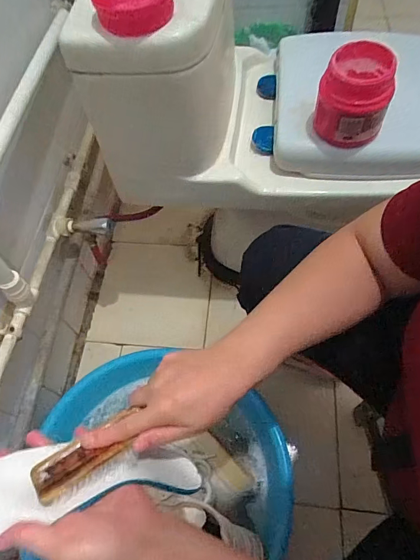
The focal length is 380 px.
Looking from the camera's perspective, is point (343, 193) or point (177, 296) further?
point (177, 296)

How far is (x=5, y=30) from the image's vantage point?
0.791 meters

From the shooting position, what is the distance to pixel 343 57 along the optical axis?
53.2cm

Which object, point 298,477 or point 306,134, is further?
point 298,477

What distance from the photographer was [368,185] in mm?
613

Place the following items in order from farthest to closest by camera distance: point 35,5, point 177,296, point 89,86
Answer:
point 177,296, point 35,5, point 89,86

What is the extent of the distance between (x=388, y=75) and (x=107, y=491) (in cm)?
56.8

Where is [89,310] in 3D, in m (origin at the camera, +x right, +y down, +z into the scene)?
(-0.313, 0.079, 0.992)

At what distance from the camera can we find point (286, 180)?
630 millimetres

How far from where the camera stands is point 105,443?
0.353m

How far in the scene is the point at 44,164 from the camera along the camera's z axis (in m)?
0.859

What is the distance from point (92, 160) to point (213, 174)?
0.412 m

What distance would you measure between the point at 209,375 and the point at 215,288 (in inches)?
25.18

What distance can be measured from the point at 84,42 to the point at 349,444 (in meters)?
0.846

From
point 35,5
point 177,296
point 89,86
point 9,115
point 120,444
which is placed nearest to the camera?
point 120,444

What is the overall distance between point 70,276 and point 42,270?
0.322ft

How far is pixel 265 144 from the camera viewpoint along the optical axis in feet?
2.176

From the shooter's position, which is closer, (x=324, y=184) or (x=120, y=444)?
(x=120, y=444)

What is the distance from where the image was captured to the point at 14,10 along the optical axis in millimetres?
765

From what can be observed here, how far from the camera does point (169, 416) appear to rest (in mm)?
352

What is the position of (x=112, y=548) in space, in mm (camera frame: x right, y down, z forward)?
(-74, 206, 292)

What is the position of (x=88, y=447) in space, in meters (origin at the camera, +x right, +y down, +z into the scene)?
(-0.112, 0.155, 0.352)

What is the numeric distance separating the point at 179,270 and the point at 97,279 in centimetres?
24.8
